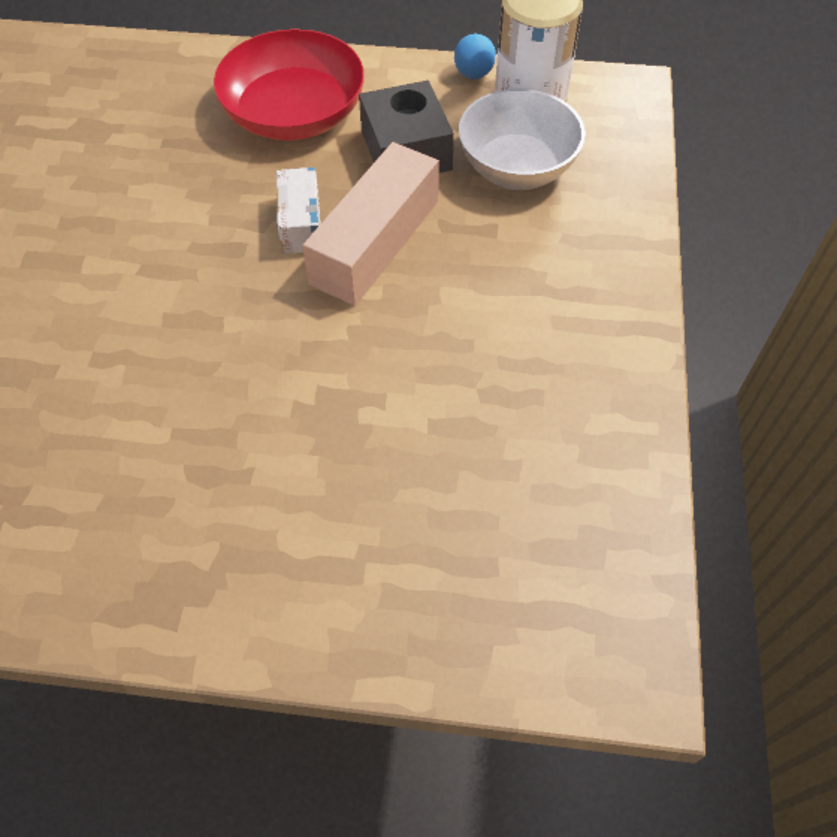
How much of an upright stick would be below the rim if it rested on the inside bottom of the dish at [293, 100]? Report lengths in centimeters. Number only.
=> 3.1
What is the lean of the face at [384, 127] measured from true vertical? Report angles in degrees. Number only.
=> 90
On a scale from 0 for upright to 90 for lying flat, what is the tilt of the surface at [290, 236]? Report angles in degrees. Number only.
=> 0
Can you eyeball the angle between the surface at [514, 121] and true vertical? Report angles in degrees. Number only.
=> 36
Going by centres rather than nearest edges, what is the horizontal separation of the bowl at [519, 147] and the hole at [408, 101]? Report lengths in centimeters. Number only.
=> 11.1
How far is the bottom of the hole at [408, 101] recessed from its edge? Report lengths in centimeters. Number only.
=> 2.2
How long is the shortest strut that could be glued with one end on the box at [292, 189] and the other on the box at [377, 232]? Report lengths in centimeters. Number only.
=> 1.2
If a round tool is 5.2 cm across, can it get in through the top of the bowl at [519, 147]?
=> Yes.
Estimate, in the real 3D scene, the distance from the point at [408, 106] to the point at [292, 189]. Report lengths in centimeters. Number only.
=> 15.9
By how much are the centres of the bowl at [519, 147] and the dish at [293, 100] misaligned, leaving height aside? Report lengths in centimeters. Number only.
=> 23.7
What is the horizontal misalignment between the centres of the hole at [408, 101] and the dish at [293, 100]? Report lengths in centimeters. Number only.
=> 12.6
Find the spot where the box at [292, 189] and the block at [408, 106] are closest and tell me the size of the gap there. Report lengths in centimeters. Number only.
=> 6.1
